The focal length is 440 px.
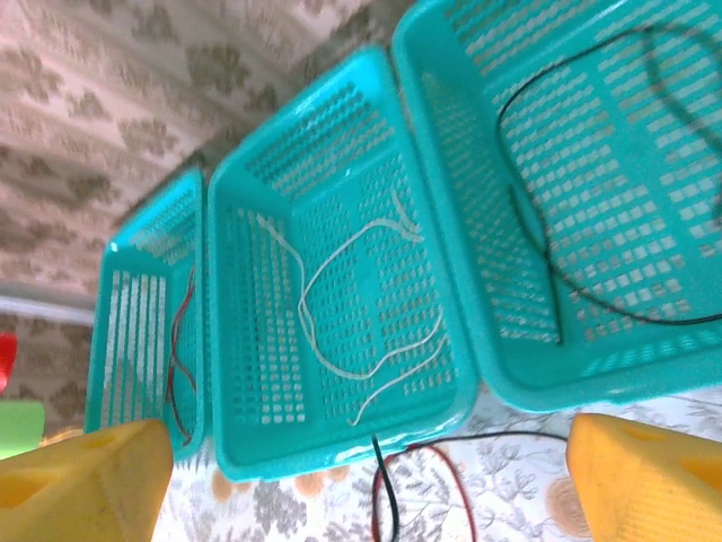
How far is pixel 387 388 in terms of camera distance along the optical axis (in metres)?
0.42

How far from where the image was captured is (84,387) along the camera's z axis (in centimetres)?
85.2

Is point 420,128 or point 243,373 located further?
point 243,373

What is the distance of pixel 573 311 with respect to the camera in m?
0.34

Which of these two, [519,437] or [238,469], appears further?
[238,469]

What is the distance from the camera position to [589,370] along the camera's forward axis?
0.27m

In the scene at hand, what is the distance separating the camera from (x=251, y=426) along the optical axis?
420 mm

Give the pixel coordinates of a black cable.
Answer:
[549,264]

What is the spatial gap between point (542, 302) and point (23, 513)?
0.33m

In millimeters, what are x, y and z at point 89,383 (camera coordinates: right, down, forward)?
(-371, 152, 590)

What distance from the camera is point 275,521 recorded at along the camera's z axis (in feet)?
1.54

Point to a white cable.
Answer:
[331, 261]

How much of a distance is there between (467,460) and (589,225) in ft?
0.71

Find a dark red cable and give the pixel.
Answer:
[174,342]

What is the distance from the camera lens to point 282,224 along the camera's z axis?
1.846ft

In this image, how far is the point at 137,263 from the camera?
0.69 m

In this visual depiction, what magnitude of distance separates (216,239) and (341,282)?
14.7 cm

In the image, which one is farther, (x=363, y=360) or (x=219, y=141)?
(x=219, y=141)

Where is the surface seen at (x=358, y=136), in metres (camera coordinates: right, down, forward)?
(-0.007, -0.150, 0.491)

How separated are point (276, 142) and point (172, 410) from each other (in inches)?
16.21
